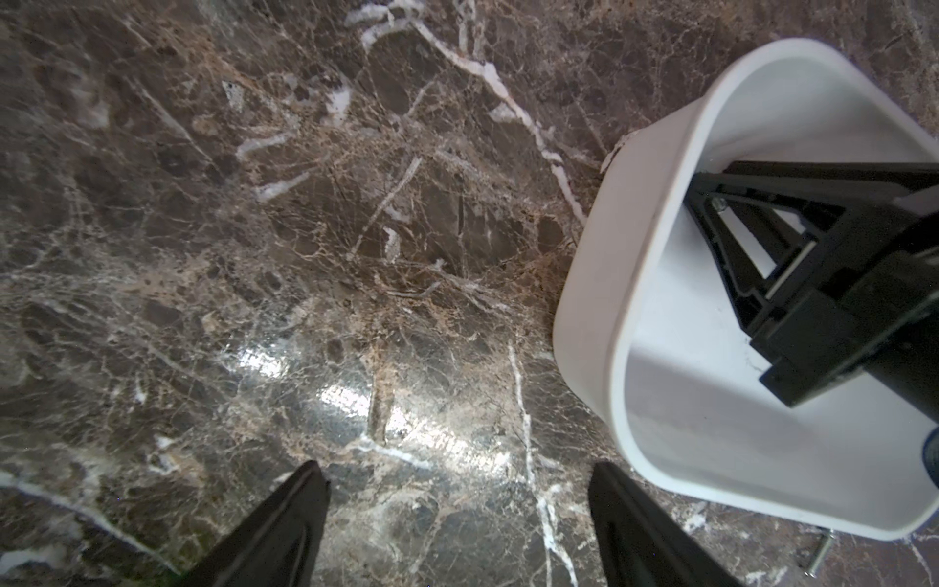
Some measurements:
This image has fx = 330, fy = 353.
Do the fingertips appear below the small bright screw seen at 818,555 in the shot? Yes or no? No.
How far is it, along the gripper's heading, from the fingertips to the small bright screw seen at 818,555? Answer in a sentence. In the gripper's forward direction, the gap from the tips to the small bright screw seen at 818,555 measures 0.087 metres.
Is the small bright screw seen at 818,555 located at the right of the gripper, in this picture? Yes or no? yes
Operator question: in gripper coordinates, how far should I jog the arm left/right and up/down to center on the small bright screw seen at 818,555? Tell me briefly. Go 0.295 metres right and 0.213 metres down.
